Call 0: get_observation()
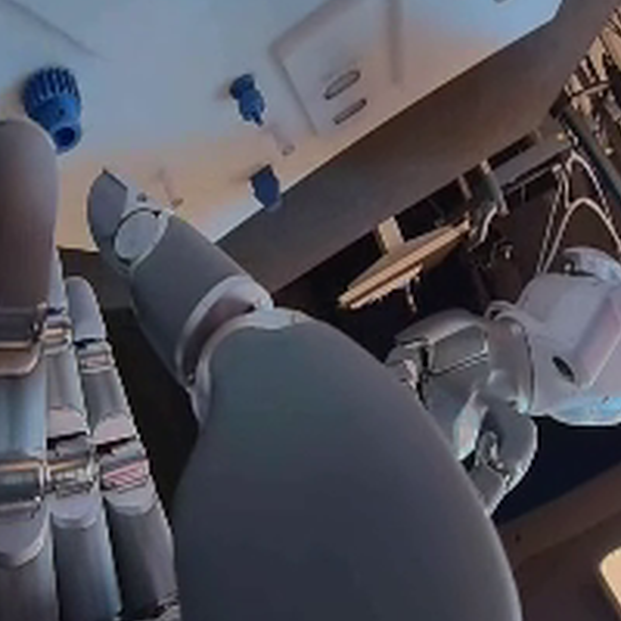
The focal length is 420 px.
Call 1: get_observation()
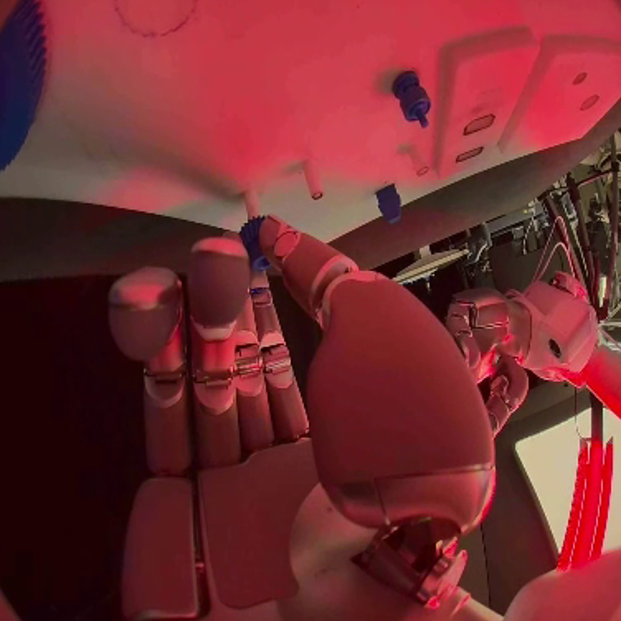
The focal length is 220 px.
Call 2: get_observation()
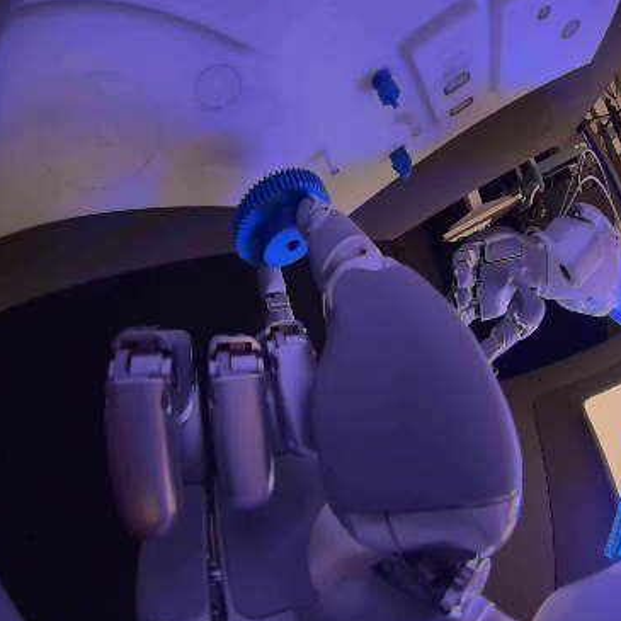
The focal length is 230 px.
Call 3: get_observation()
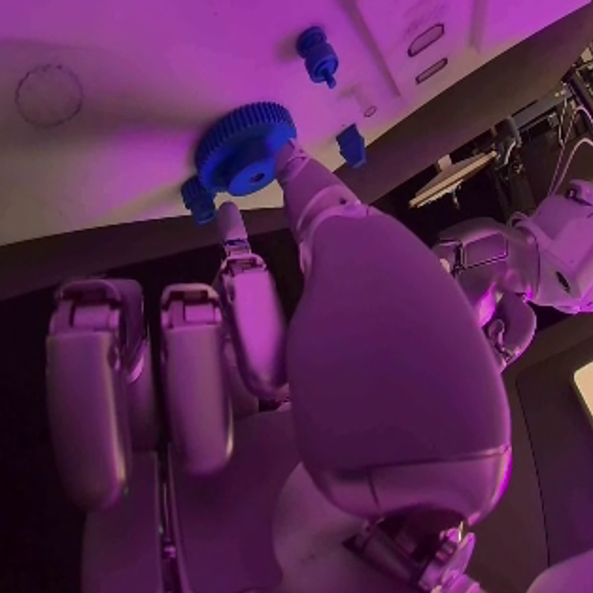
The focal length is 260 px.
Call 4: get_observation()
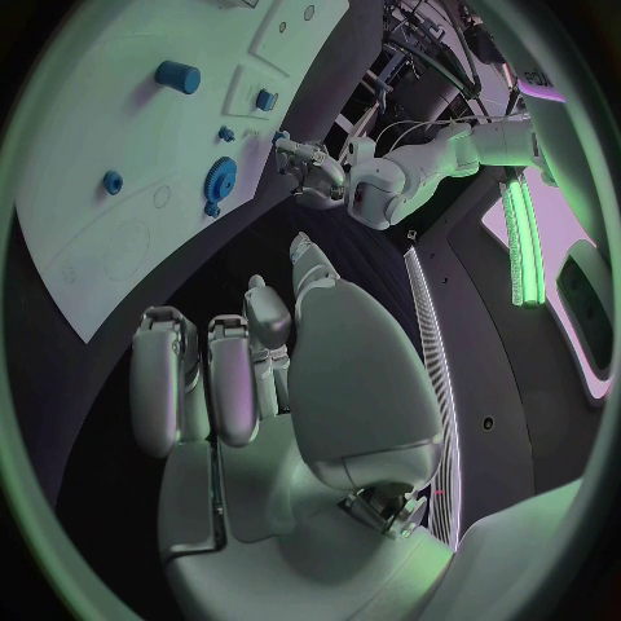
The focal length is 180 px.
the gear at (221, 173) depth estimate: 208mm
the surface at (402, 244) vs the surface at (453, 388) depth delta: 1530mm
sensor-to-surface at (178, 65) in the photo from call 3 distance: 71mm
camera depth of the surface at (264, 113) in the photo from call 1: 83mm
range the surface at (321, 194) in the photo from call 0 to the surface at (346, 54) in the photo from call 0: 225mm
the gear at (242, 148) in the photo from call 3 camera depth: 122mm
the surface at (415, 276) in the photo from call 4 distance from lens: 2258mm
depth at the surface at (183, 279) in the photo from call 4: 308mm
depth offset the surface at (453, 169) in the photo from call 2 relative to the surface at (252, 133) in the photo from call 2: 190mm
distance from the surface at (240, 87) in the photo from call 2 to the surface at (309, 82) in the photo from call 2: 40mm
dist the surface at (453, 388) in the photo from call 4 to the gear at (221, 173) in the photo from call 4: 1769mm
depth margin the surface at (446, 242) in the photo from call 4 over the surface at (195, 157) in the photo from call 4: 1776mm
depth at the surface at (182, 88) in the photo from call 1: 57mm
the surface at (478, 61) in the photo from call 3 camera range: 143mm
